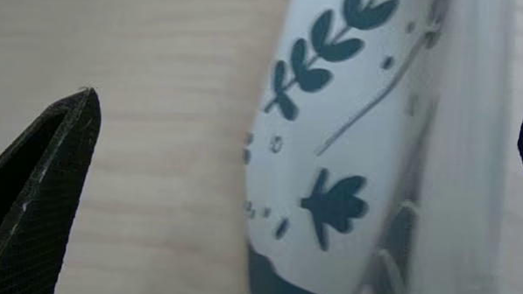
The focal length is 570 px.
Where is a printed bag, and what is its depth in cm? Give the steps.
Location: (378, 123)
Edges: (260, 99), (508, 97)
Size in pixels = √((508 − 260)² + (99 − 97)²) = 248 px
Real size ≈ 8.0 cm
Distance from the camera = focal length × real size / size in pixels = 570 × 8.0 / 248 = 18.4 cm
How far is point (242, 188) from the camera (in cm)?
17.8
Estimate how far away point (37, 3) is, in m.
0.24
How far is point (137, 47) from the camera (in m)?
0.22
